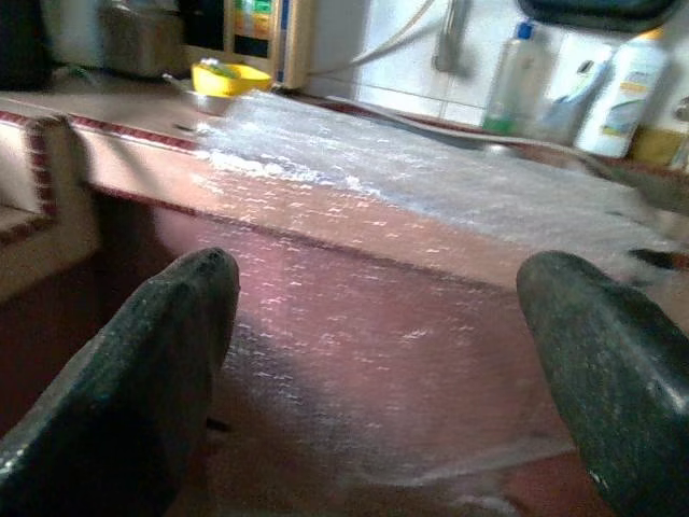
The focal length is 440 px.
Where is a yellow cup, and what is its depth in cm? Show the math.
Position in the image: (209, 83)
Edge pixels: (193, 80), (270, 80)
Size in the image = 270 - 193 = 77 px
Actual size ~ 10.8 cm
Distance from the camera = focal length * actual size / size in the image = 440 * 10.8 / 77 = 61.7 cm
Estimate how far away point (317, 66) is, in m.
0.930
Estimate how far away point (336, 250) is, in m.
0.451
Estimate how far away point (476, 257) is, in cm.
42.3
